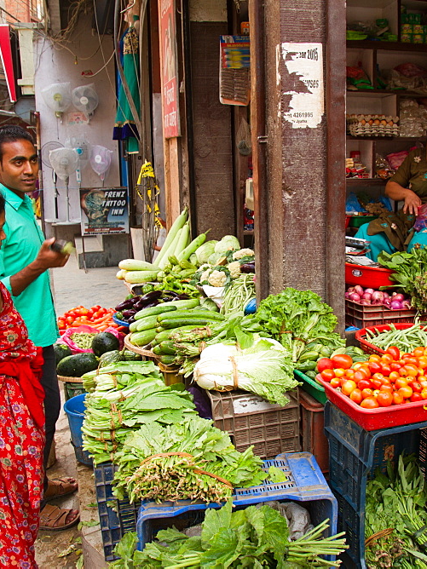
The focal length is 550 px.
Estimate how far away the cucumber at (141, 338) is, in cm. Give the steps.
Edges: (128, 338), (158, 332)
Actual span: about 23.6 cm
Span in the image = sqrt((158 - 128)^2 + (338 - 332)^2) = 31 px
Distance = focal length * actual span / span in the image = 550 * 23.6 / 31 = 418.7 cm
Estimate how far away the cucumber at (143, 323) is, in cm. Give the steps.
Edges: (129, 327), (157, 321)
Actual span: about 22.8 cm
Span in the image = sqrt((157 - 129)^2 + (327 - 321)^2) = 29 px
Distance = focal length * actual span / span in the image = 550 * 22.8 / 29 = 432.4 cm
